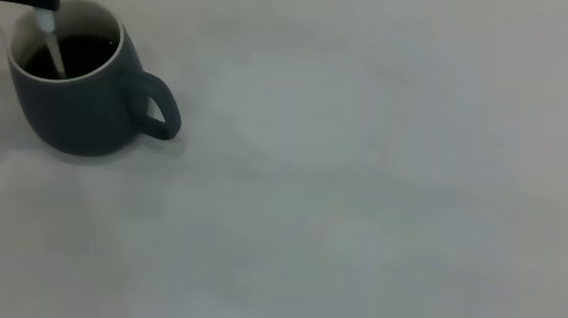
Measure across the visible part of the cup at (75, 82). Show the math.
True size ≈ 8.9 cm
Endpoints: (20, 100), (139, 63)
Apparent size = √((139 − 20)² + (100 − 63)²) = 125 px
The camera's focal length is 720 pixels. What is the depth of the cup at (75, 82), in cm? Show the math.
Depth = focal length × true size ÷ apparent size = 720 × 8.9 ÷ 125 = 51.3 cm
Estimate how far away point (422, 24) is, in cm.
65.1
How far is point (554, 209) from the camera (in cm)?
55.5
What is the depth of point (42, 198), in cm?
55.1
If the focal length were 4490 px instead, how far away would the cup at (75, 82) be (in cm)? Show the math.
Depth = focal length × true size ÷ apparent size = 4490 × 8.9 ÷ 125 = 319.7 cm
